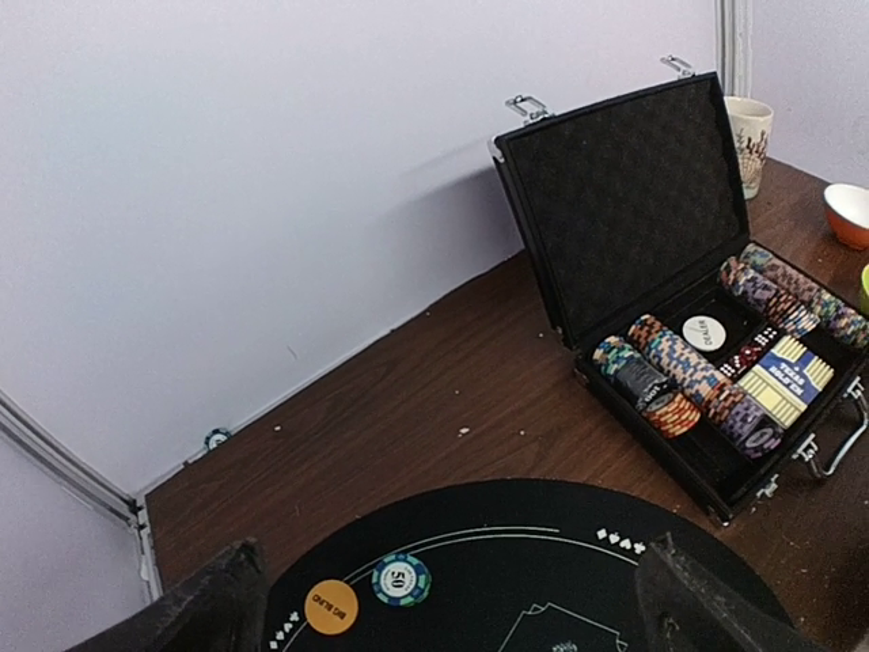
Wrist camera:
What's the sideways correction so the jaws line up with the orange button? Answer: Best guess: 4.0 inches left.
Along the approach axis only, how far from the fingertips to the orange button? Answer: Around 5.4 inches to go.
